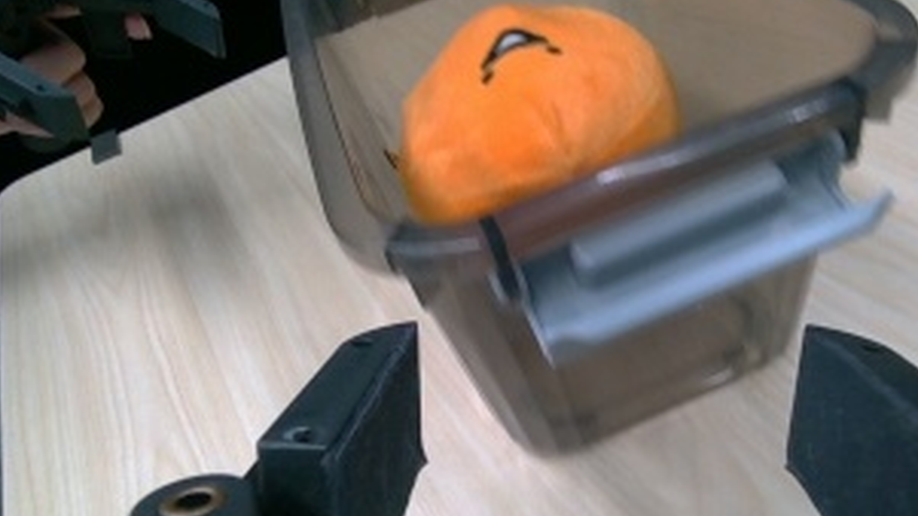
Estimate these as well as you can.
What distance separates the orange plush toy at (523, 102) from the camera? That's 23.3 cm.
